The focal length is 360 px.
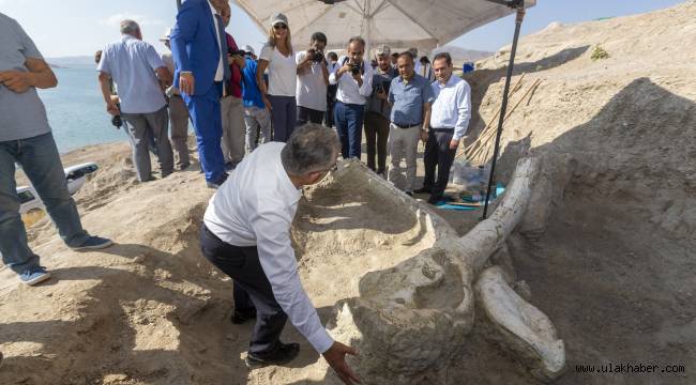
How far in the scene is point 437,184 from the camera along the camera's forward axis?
459cm

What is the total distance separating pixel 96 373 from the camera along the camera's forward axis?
5.91ft

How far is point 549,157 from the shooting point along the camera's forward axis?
3969 mm

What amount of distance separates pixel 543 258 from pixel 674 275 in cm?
102

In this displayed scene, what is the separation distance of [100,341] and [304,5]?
950 cm

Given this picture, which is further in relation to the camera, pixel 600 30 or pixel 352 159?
pixel 600 30

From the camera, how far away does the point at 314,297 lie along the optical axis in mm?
2672

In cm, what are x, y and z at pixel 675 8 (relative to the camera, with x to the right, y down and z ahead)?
(554, -313, 606)

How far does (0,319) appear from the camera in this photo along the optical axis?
76.1 inches

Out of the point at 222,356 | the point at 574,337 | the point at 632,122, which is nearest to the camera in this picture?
the point at 222,356

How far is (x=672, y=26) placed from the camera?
546 centimetres

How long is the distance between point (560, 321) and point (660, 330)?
2.29 feet

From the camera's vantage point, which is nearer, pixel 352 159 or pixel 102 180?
pixel 352 159

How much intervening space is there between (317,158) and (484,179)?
4460 mm

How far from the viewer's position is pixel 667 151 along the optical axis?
144 inches

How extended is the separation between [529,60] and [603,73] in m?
3.20

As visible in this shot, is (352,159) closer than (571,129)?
Yes

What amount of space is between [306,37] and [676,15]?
8332 mm

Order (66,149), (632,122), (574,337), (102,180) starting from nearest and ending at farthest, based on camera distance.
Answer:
(574,337) < (632,122) < (102,180) < (66,149)

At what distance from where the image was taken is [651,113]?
12.8ft

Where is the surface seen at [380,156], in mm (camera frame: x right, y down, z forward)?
(481, -529, 5273)

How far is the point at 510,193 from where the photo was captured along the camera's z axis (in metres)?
3.49

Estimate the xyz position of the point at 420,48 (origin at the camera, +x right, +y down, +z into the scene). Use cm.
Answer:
(225, -448, 1112)
